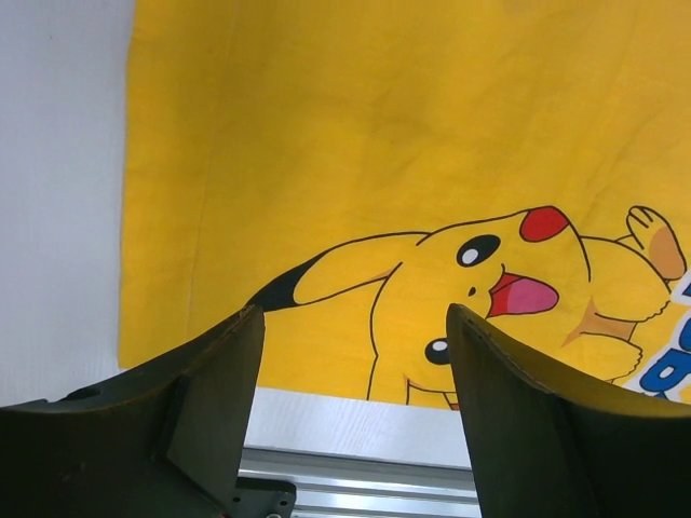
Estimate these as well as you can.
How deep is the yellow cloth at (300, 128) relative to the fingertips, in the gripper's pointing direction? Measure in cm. About 11.8 centimeters.
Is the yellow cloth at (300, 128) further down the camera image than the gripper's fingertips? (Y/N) N.
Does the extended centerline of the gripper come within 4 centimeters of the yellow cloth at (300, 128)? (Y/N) Y.
